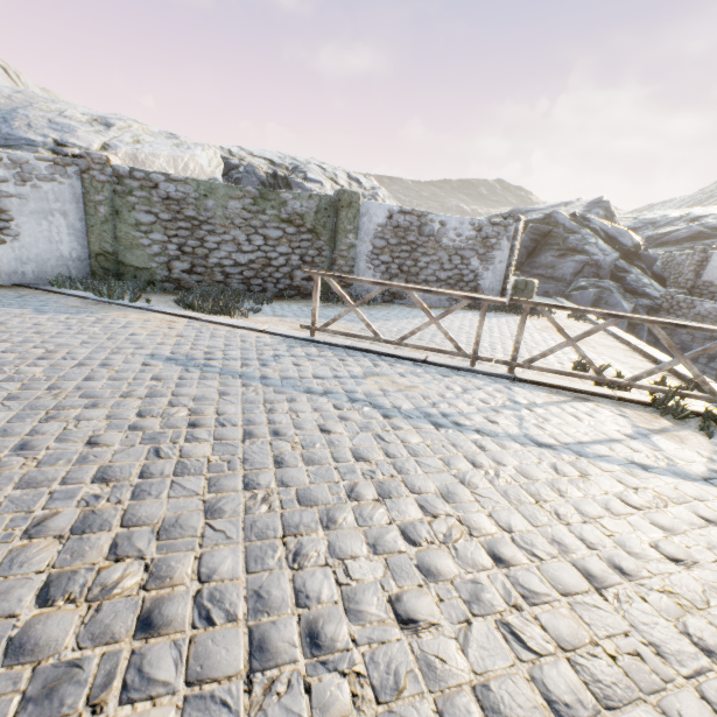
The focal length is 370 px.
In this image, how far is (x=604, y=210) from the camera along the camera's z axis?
2619cm

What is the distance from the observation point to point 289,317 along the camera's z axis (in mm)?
8588

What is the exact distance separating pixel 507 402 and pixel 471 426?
1.08 metres

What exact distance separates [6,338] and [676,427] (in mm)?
9210

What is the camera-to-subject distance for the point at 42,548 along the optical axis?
2.12m

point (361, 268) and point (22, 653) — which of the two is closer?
point (22, 653)

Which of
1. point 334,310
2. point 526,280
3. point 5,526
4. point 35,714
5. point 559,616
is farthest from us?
point 526,280

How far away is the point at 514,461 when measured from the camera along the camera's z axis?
11.7ft

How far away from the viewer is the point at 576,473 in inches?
137

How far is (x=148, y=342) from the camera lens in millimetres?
5853

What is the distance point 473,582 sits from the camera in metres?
2.21

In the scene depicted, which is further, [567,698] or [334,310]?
[334,310]

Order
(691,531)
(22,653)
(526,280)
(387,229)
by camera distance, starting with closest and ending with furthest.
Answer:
(22,653) < (691,531) < (387,229) < (526,280)

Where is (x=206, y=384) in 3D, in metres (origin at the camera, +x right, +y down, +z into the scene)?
(-1.85, 0.31, 4.54)

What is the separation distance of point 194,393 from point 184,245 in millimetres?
7234

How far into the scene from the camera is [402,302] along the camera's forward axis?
12.3 metres

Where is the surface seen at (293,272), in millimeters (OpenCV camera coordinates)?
(-1939, -2565, 11031)

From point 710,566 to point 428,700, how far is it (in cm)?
227

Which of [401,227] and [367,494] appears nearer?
[367,494]

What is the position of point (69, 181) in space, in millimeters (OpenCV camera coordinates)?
(-6912, -4241, 8856)

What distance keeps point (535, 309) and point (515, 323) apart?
291 centimetres

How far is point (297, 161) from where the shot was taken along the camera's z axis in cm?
2080

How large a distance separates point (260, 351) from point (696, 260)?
20.8m
